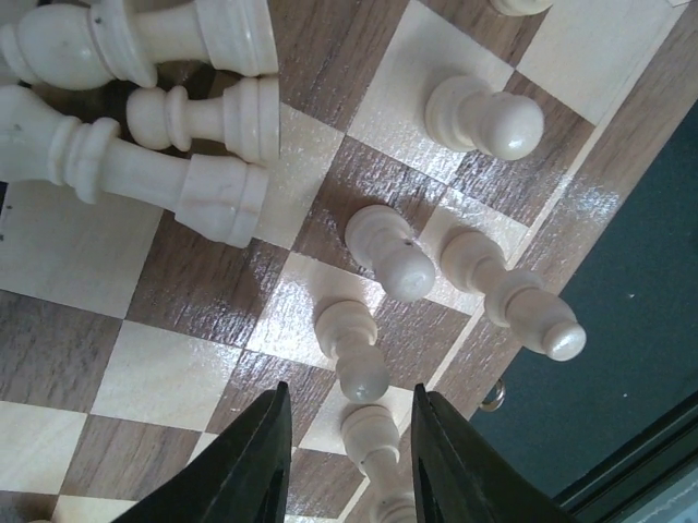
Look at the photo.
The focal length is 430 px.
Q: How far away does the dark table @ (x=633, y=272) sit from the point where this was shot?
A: It's about 17.2 centimeters away.
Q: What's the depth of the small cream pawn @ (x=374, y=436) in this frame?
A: 12.5 centimeters.
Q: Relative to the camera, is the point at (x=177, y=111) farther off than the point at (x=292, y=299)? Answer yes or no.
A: No.
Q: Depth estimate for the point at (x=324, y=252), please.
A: Its depth is about 10.7 centimeters.
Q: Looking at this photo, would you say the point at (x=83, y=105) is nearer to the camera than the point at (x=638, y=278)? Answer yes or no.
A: Yes.
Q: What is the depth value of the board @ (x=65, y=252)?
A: 9.1 centimeters, roughly.
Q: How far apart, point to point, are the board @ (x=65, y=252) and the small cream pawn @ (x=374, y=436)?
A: Looks like 9.3 centimeters.
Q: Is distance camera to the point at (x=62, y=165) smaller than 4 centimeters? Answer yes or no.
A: No.
